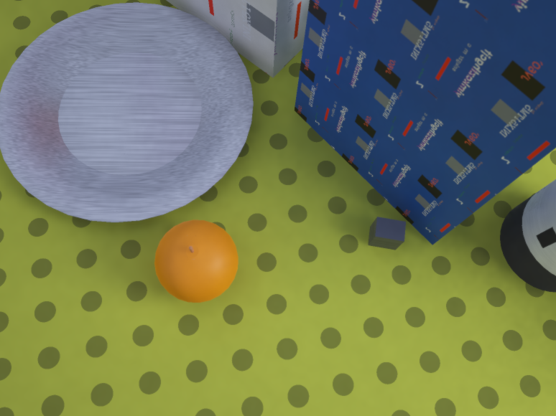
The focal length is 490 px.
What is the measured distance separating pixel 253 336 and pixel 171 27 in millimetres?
319

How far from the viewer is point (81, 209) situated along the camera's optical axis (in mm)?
424

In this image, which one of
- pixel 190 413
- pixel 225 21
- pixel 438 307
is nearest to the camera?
pixel 190 413

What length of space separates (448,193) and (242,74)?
0.756 feet

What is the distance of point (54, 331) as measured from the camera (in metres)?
0.40

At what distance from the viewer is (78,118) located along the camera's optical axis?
46.8 cm

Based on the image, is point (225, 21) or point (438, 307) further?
point (225, 21)

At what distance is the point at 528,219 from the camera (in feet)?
1.32

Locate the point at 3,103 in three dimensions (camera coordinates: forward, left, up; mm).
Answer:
(455, 256, 97)

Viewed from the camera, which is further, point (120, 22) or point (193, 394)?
point (120, 22)

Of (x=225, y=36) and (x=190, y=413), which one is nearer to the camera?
(x=190, y=413)

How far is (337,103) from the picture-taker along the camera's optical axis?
41.0 cm

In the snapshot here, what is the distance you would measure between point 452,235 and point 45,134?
0.39m

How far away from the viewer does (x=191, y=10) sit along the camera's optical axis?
0.50 meters

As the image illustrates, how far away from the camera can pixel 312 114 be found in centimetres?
46.0

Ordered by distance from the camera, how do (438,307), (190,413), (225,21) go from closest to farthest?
(190,413), (438,307), (225,21)

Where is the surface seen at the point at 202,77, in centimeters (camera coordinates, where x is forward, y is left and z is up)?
(48.6, 7.5, 13.1)

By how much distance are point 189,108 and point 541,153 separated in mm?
319

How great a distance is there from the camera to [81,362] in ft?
1.30

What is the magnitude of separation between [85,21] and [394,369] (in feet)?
1.46

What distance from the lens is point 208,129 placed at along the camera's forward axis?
466 millimetres

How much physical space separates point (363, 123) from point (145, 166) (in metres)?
0.20

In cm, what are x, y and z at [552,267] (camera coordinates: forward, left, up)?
(39.1, -22.2, -4.8)
